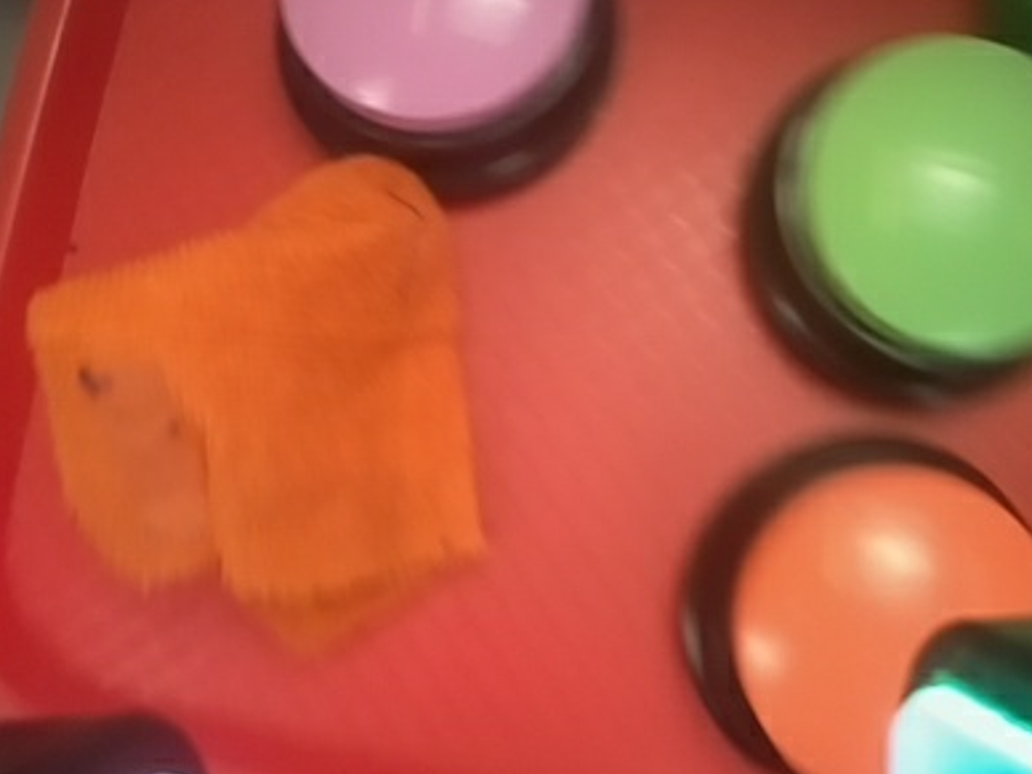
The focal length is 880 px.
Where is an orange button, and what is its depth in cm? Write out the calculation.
Position in the image: (887, 551)
Edges: (765, 731), (980, 488)
Size in pixels = sqrt((980 - 765)^2 + (731 - 488)^2) = 324 px
Real size: about 7.0 cm
Depth = focal length * real size / size in pixels = 880 * 7.0 / 324 = 19.0 cm
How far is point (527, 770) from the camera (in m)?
0.215
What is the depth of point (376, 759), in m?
0.216
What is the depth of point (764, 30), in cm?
22.4
